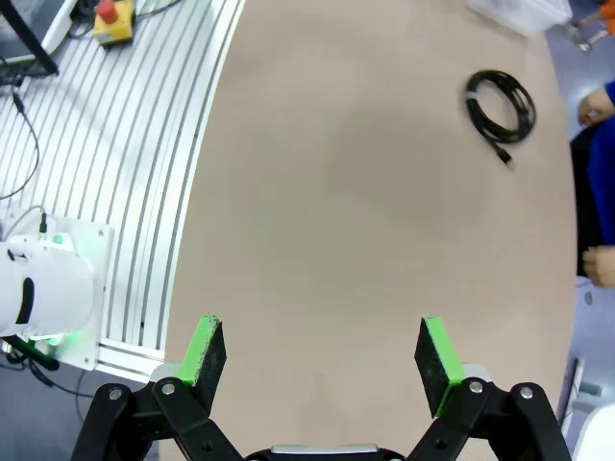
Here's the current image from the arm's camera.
Question: Compute the norm of the vector from the surface at (200, 82) to the surface at (481, 342). Tell me briefly.
Answer: Somewhere around 619 mm.

Question: Compute the depth of the surface at (453, 328) in camera coordinates. Tell me briefly.
Answer: Approximately 413 mm.

Question: does the surface at (471, 336) exceed 700 mm in distance from the camera
Answer: No.

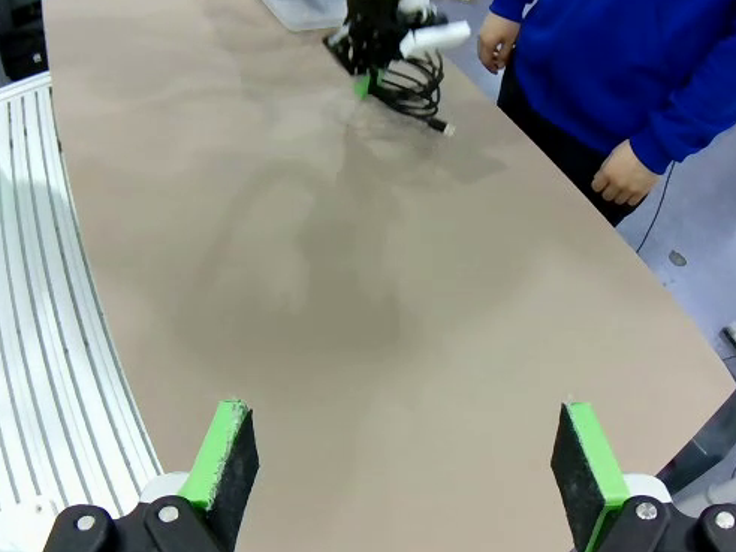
Question: Compute the norm of the vector from the surface at (516, 198) to the surface at (180, 467). Tell me briefly.
Answer: Somewhere around 497 mm.

Question: Compute the depth of the surface at (18, 388) in camera coordinates. Tell me briefly.
Answer: Approximately 571 mm.

Question: does the surface at (241, 90) exceed 2000 mm in distance from the camera
Answer: No.

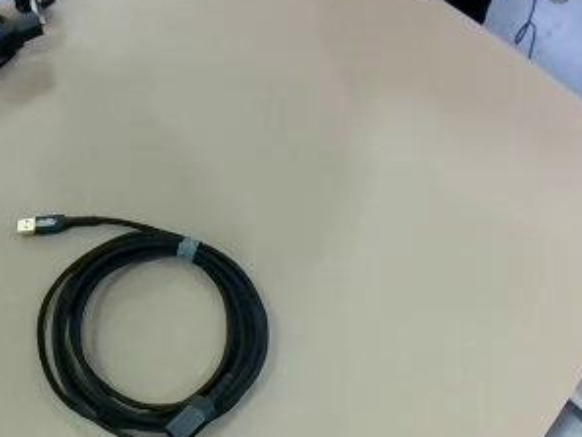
Question: Compute the norm of the vector from the surface at (577, 343) to the surface at (168, 380). Tell me briefly.
Answer: Somewhere around 295 mm.

Question: Compute the depth of the surface at (453, 73) in camera coordinates. Tell me briefly.
Answer: Approximately 589 mm.

Question: does the surface at (282, 270) exceed 1000 mm in distance from the camera
Answer: No.

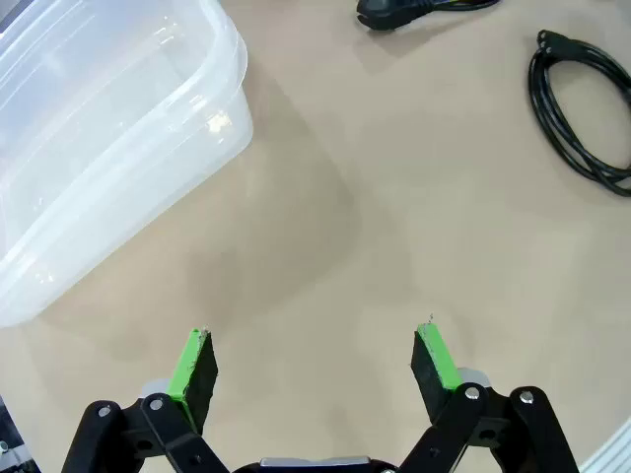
Question: Compute the norm of the vector from the surface at (313, 169) to the surface at (26, 365). Tell me briefly.
Answer: Somewhere around 348 mm.

Question: Compute the depth of the surface at (532, 251) in camera coordinates. Tell me briefly.
Answer: Approximately 229 mm.

Question: does the surface at (455, 203) exceed 300 mm in distance from the camera
Answer: No.

